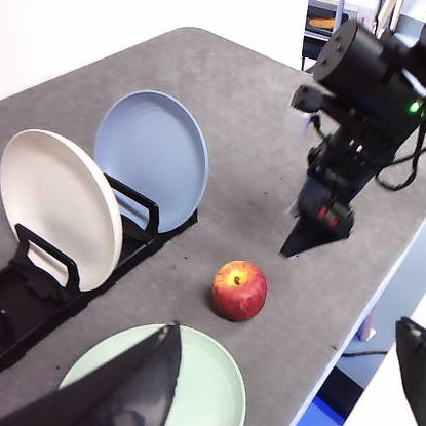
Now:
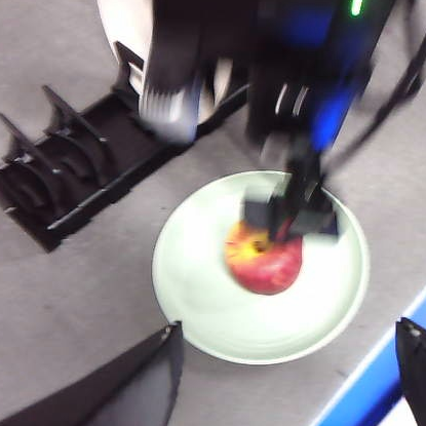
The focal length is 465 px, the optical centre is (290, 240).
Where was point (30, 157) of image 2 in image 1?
out of view
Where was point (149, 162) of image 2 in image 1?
[45, 326]
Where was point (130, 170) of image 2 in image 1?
[27, 335]
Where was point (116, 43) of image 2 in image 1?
[16, 224]
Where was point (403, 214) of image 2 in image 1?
[274, 350]
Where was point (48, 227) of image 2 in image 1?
out of view
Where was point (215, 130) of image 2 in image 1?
[108, 292]
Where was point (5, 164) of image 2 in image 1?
out of view
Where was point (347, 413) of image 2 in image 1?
out of view
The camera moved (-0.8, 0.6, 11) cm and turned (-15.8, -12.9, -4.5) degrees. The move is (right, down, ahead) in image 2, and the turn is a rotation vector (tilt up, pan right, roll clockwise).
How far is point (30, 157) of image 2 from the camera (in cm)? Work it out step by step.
Same point in image 1: out of view, so can't triangulate
Depth by eye ≈ 50.5 cm
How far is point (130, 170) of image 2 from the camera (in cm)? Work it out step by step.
Same point in image 1: (27, 335)
Lens distortion: small
Corrected for the turn = (27, 335) rotated by (15.8, 12.9, 4.5) degrees = (153, 187)
Disparity in x = 153 - 130 = 23 px
Pixels from centre = 153 - 290 = -137 px
Depth = (focal length × move right - pixels from centre × move ahead) / disparity = (465 × (-0.8) - (-137) × 11) / 23 = (-372 - (-1507)) / 23 = 1135 / 23 = 49.3 cm
